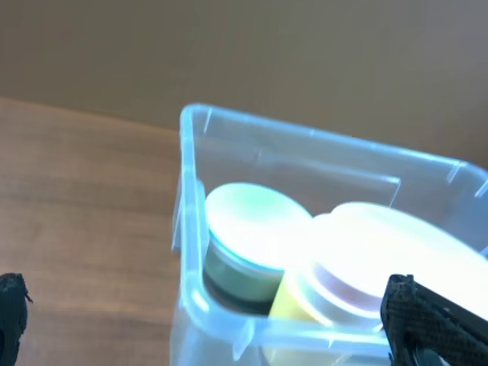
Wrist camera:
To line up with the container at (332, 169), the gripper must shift right.
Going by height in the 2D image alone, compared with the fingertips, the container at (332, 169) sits higher.
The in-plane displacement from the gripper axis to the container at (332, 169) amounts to 0.151 metres right and 0.134 metres down.
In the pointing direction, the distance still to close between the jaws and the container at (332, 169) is 0.327 metres.
